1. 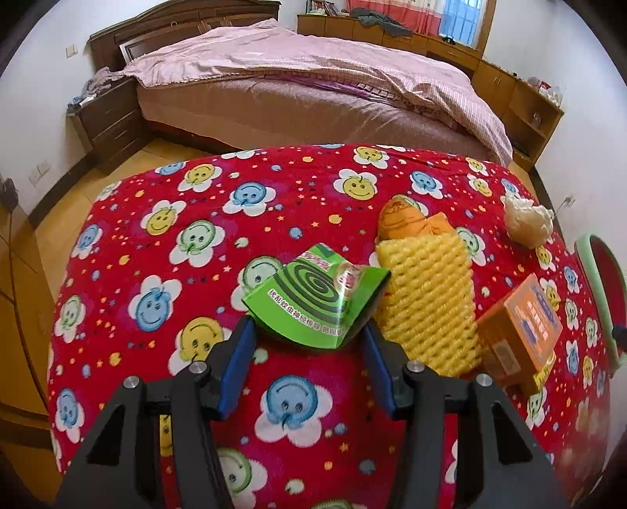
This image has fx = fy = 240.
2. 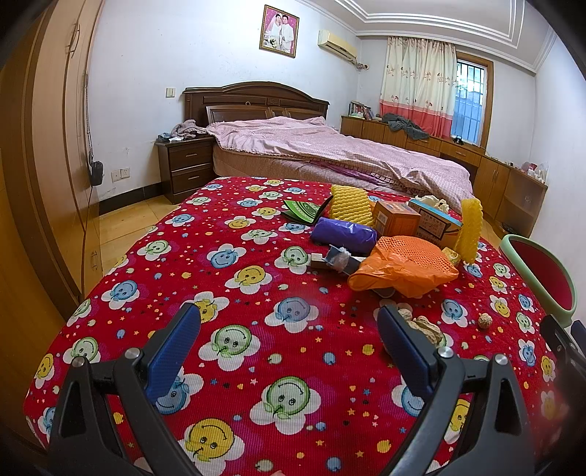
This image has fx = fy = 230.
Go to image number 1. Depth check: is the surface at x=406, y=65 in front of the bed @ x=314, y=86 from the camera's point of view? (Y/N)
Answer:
N.
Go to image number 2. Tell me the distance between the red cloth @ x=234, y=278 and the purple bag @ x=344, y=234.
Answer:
About 5.0in.
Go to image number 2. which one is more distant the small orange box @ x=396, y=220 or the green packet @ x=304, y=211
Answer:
The green packet.
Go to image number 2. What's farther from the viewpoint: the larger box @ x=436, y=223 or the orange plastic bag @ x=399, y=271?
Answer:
The larger box.
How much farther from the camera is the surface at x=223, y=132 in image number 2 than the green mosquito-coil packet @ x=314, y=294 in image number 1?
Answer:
62.5in.
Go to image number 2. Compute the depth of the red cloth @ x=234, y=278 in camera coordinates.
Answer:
About 8.0in.
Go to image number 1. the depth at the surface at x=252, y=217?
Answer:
About 6.5in.
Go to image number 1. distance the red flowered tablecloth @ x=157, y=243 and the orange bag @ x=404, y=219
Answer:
About 6.7in.
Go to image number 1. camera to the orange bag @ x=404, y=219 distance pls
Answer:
About 5.5in.
